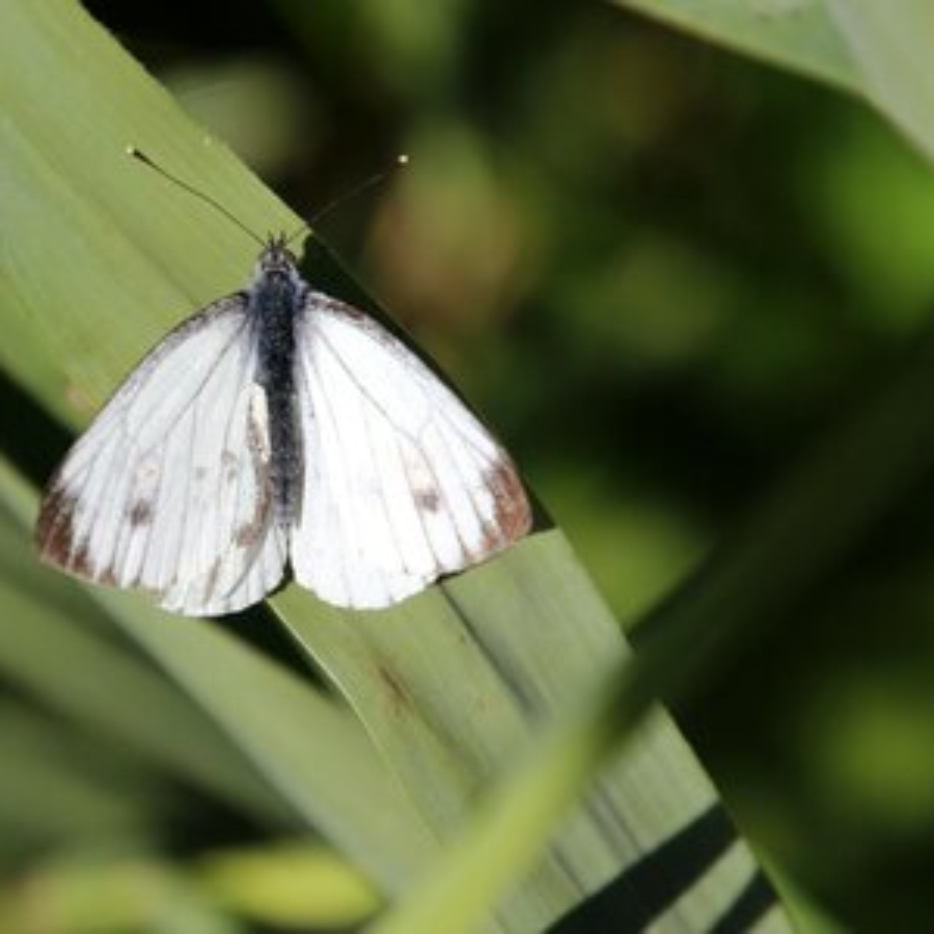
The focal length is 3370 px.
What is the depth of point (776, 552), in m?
0.208
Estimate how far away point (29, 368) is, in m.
0.278
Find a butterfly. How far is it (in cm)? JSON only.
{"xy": [278, 462], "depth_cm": 28.4}
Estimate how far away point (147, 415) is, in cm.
27.9
